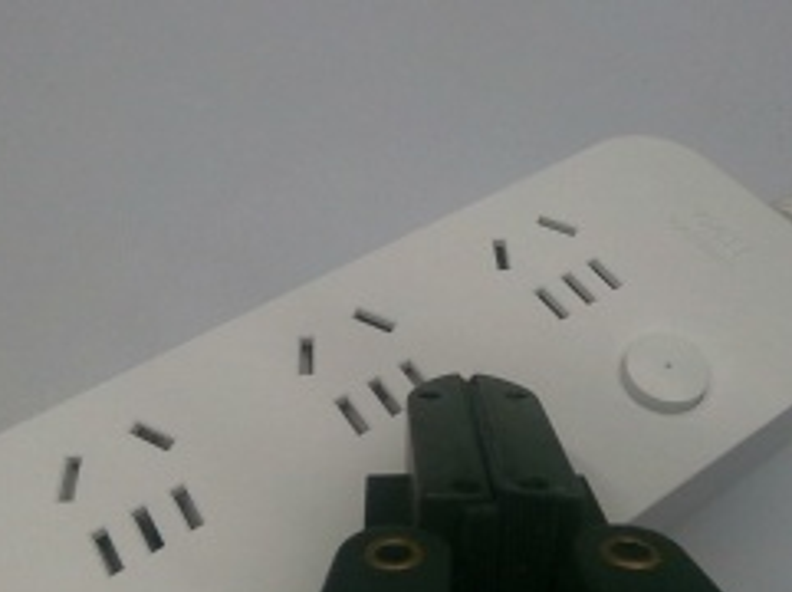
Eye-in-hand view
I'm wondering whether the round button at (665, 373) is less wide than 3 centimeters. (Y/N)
Y
